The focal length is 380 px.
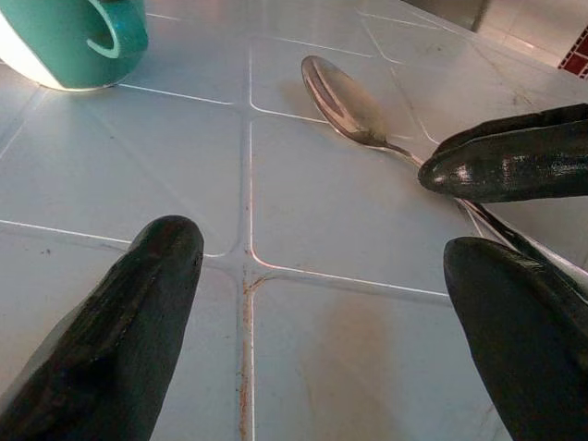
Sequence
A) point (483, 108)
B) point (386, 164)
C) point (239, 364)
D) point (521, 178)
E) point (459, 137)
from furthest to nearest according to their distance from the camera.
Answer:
point (483, 108)
point (386, 164)
point (459, 137)
point (521, 178)
point (239, 364)

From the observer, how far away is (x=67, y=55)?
0.568 feet

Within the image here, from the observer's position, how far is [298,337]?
0.126 metres

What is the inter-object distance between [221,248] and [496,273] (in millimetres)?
98

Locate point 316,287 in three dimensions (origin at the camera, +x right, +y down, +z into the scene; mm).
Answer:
(8, 25, 141)

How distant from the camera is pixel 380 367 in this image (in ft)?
0.405

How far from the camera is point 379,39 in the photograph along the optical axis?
1.064 feet

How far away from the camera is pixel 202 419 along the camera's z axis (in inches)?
4.12

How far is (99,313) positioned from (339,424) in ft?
0.259

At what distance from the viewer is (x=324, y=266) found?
0.148 m

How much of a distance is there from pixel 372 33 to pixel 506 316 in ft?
1.045

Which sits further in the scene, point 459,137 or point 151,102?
point 151,102

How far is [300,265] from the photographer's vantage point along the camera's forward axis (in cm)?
14.6

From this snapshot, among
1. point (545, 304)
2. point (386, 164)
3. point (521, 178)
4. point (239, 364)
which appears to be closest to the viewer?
point (545, 304)

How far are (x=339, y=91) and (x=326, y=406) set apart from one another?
161mm

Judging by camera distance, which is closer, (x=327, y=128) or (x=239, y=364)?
(x=239, y=364)

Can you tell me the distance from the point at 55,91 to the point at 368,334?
0.200 metres

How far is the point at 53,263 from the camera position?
13.1 cm

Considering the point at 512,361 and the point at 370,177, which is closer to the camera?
the point at 512,361

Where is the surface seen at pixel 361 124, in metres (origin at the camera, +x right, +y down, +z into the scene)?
(0.036, -0.052, 0.201)

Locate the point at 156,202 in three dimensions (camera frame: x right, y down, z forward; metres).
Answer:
(-0.057, -0.007, 0.157)

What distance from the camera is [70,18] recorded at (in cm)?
16.2
